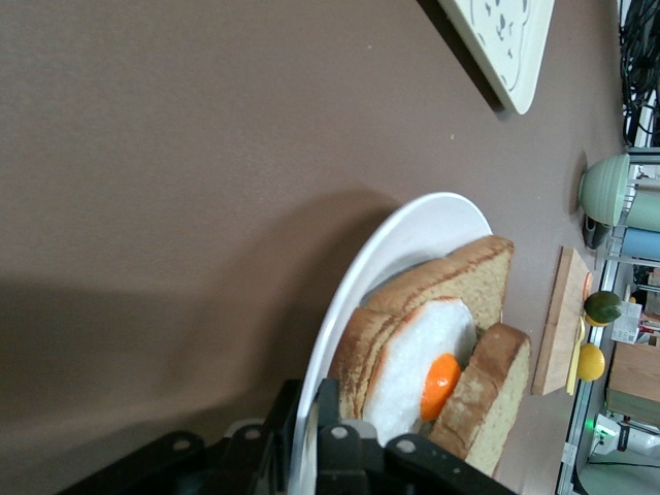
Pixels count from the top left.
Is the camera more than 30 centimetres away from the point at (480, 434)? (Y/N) N
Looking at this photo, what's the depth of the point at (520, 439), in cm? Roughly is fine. 60 centimetres.
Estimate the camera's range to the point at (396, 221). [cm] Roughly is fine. Roughly 16 centimetres.
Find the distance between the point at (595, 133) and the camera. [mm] That's 697 millimetres.
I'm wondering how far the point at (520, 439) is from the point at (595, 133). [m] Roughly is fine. Around 0.53 metres, point to point.
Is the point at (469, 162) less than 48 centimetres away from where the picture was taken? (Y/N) Y
